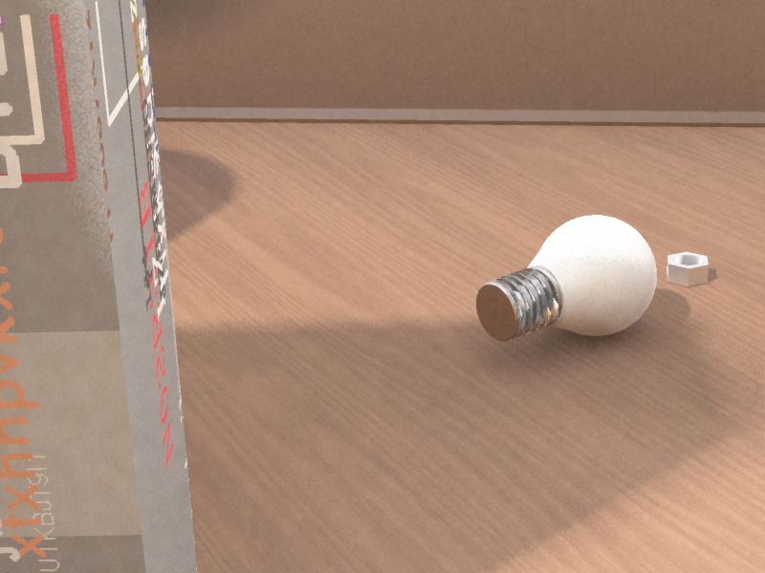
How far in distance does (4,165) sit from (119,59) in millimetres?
23

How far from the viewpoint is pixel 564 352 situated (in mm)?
349

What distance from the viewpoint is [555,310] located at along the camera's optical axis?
33.9 cm

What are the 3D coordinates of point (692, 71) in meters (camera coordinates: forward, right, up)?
(0.482, 0.096, 0.067)

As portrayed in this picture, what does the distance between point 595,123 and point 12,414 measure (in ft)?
1.081

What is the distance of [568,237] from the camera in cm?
34.6

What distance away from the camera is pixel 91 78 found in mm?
187

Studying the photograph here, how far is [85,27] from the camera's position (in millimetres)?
185

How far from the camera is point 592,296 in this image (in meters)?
0.340

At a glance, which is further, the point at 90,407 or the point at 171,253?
the point at 171,253

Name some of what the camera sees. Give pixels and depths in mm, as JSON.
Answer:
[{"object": "nut", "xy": [688, 269], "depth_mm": 379}]

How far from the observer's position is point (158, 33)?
49.1 centimetres

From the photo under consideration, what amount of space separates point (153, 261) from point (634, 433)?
0.126 meters

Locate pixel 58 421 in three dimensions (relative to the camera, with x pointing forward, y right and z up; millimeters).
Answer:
(206, -43, -18)

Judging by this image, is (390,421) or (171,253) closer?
(390,421)

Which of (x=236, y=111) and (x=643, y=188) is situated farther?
(x=236, y=111)

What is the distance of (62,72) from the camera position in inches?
7.37

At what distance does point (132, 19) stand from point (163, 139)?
296 millimetres
